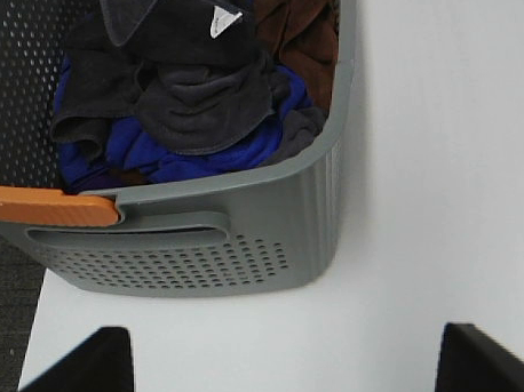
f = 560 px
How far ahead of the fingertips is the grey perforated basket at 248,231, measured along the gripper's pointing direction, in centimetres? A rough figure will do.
21 centimetres.

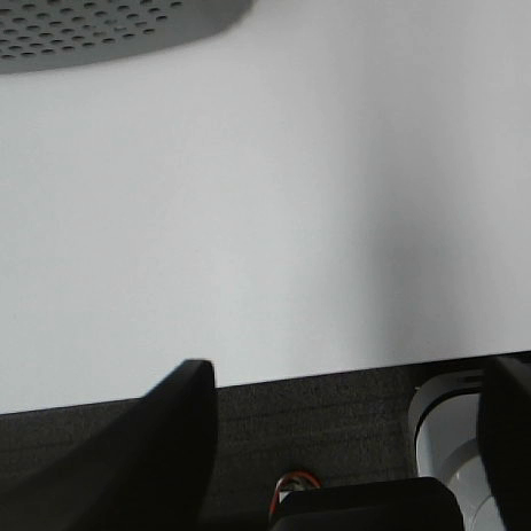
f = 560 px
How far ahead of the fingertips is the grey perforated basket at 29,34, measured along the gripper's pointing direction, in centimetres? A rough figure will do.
18 centimetres.

